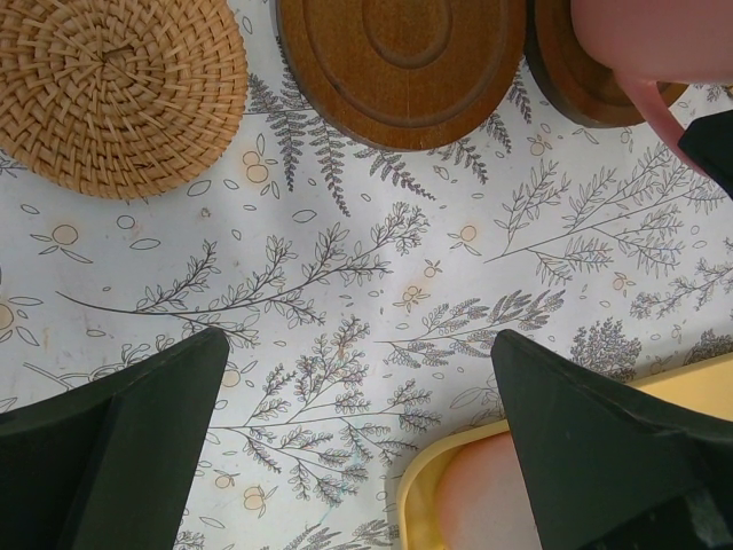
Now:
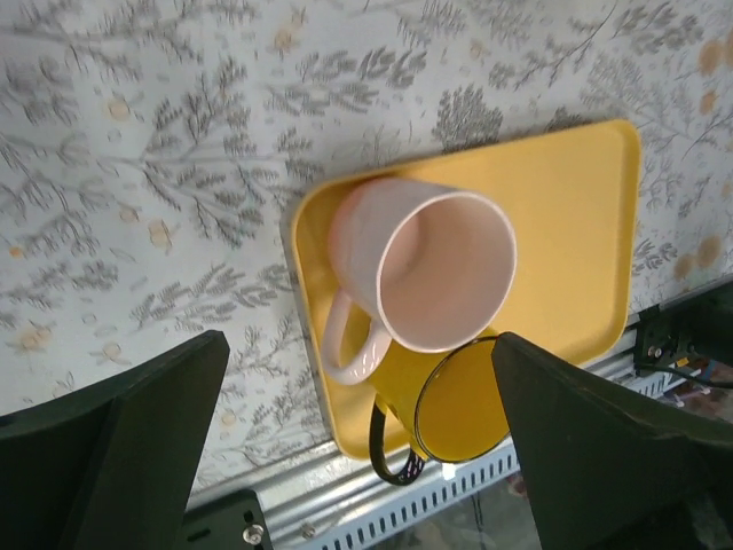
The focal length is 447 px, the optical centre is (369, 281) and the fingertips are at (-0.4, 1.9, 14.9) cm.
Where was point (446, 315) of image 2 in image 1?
out of view
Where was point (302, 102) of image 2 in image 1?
[425, 353]
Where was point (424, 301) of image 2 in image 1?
out of view
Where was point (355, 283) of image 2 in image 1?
out of view
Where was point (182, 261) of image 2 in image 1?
[275, 524]
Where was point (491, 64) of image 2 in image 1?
[635, 294]
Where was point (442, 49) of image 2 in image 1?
[583, 285]
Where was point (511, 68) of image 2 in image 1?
[656, 295]
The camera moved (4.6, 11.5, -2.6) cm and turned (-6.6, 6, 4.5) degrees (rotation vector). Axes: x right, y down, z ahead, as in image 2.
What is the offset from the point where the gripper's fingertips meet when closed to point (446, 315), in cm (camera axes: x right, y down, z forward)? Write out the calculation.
Match in image 1: out of view, so can't triangulate
Estimated depth ~ 26.5 cm
Right of the camera = (x - centre x) * depth / focal length = (446 - 369) * 26.5 / 447 = 4.6 cm
Down from the camera = (y - centre y) * depth / focal length = (315 - 281) * 26.5 / 447 = 2.0 cm
Offset = (right, down, depth) - fingertips = (4.6, 2.0, 26.5) - (-0.4, 1.9, 14.9) = (5.0, 0.1, 11.6) cm
Between the fingers? no
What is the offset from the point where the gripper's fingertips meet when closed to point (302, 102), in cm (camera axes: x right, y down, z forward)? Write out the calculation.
Match in image 1: (425, 353)
Lens distortion: small
With the camera's turn undone = (425, 353) rotated by (6.6, -6, -4.5) degrees = (381, 298)
Disparity in y = 298 - 102 = 196 px
Pixels from centre = 298 - 281 = 17 px
Depth = (focal length * move down - pixels from centre * move ahead) / disparity = (447 * 11.5 - 17 * (-2.6)) / 196 = (5140.5 - (-44.2)) / 196 = 5184.7 / 196 = 26.5 cm
Right of the camera = (x - centre x) * depth / focal length = (302 - 369) * 26.5 / 447 = -4.0 cm
Down from the camera = (y - centre y) * depth / focal length = (102 - 281) * 26.5 / 447 = -10.6 cm
Offset = (right, down, depth) - fingertips = (-4.0, -10.6, 26.5) - (-0.4, 1.9, 14.9) = (-3.6, -12.5, 11.6) cm
Between the fingers? no
